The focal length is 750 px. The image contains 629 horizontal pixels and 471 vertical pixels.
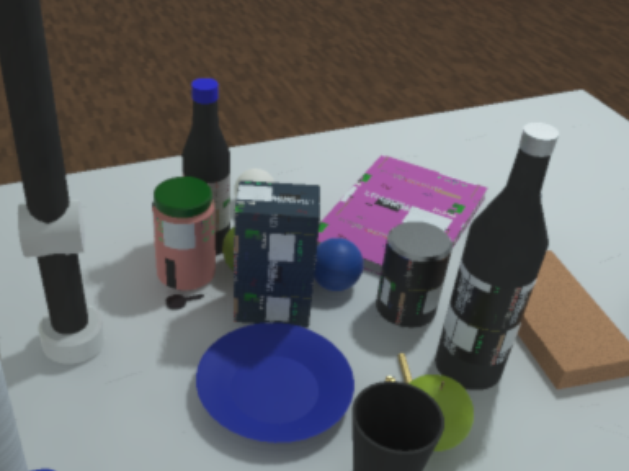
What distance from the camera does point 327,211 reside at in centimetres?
108.2

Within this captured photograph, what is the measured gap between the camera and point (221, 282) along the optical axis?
0.943 m

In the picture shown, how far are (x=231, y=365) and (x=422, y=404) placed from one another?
0.754 feet

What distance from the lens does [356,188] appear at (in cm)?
110.2

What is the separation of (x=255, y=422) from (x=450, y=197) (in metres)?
0.491

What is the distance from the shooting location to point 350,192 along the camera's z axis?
3.589 feet

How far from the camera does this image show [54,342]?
79.2cm

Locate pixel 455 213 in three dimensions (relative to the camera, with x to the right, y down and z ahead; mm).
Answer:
(195, -29, 1070)

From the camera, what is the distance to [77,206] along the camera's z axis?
2.381ft

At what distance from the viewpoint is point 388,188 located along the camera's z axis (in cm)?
110.8

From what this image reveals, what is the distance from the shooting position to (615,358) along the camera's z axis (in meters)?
0.848

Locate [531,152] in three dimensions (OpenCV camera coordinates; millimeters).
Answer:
(189, -71, 680)

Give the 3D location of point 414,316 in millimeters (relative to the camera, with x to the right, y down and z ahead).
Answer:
(116, 96, 887)

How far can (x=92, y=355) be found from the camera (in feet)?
2.681
